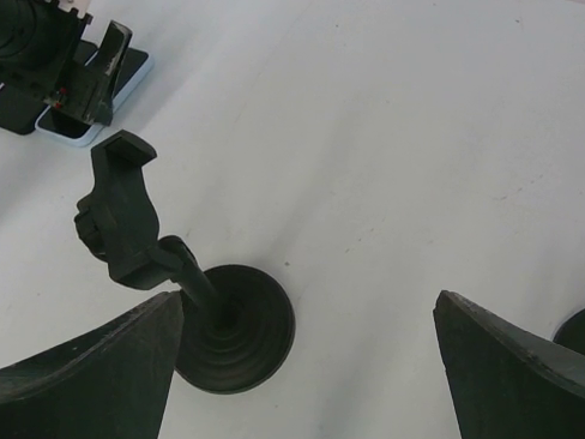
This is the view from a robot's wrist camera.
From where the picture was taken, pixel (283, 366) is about 383 mm away.
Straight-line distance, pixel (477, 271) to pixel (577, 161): 160 mm.
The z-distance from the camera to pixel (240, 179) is 488 mm.
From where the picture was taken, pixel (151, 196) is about 492 mm away.
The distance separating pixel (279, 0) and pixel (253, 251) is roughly 367 mm.
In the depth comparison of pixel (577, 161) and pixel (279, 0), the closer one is pixel (577, 161).
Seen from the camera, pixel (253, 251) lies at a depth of 443 mm.
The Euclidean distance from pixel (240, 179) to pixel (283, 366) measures 199 mm.
